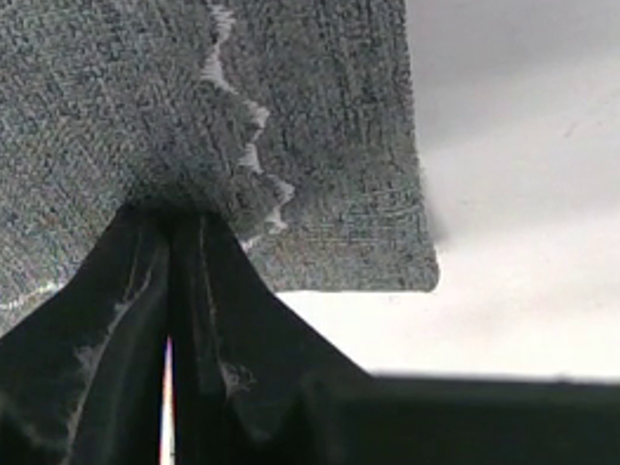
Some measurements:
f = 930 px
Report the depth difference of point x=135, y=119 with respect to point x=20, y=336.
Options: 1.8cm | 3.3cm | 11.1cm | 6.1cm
3.3cm
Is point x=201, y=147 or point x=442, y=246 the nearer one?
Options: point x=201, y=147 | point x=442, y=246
point x=201, y=147
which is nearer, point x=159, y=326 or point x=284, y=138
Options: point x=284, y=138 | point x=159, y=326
point x=159, y=326
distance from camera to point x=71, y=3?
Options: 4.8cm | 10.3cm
10.3cm
